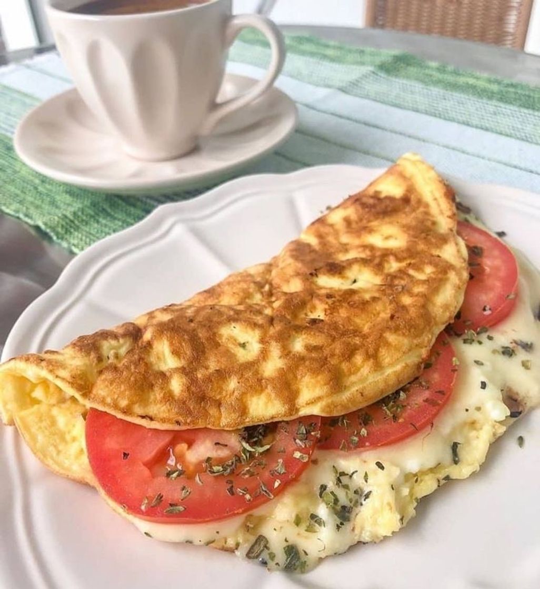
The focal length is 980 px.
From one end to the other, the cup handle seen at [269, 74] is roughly 6.4 centimetres.
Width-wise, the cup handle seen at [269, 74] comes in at 2.9 centimetres.
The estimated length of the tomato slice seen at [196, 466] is 7.2 centimetres.
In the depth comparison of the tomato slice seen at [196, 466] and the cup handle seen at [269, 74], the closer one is the tomato slice.
